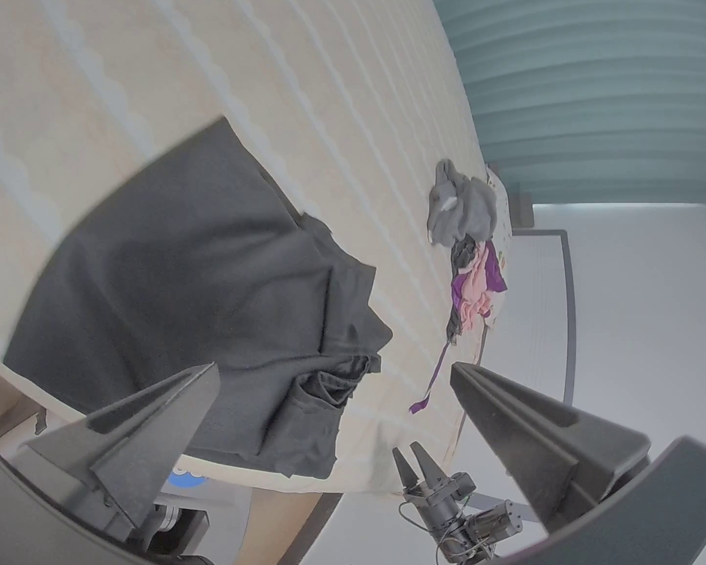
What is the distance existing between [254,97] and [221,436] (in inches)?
10.83

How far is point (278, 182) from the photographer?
0.667 ft

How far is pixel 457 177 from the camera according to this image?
549 millimetres

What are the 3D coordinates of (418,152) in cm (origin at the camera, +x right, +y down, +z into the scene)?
(13.0, -24.7, 44.4)

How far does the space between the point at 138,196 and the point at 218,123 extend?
8.0 cm

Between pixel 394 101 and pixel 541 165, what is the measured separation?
158.1 centimetres

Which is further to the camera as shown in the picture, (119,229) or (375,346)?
(375,346)

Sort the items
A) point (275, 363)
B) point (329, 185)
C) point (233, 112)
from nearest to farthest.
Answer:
point (233, 112) < point (275, 363) < point (329, 185)

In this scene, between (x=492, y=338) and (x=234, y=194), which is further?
(x=492, y=338)

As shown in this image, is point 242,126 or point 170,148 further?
point 242,126

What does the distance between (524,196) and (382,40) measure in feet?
5.48

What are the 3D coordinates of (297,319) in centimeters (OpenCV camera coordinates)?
(-4.8, 3.3, 22.0)

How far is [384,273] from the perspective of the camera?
0.36 metres

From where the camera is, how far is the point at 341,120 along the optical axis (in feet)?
0.85

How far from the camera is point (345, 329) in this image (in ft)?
0.91

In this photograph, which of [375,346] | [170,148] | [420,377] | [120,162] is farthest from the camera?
[420,377]

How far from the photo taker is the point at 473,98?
1.19 meters

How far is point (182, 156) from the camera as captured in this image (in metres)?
0.13

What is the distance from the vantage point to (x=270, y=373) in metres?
0.20

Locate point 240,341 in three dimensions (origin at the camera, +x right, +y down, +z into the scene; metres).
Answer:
(-0.083, 0.046, 0.178)

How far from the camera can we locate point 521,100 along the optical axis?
106.4 cm

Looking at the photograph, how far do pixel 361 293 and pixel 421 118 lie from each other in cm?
40.6

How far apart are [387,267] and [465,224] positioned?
224mm
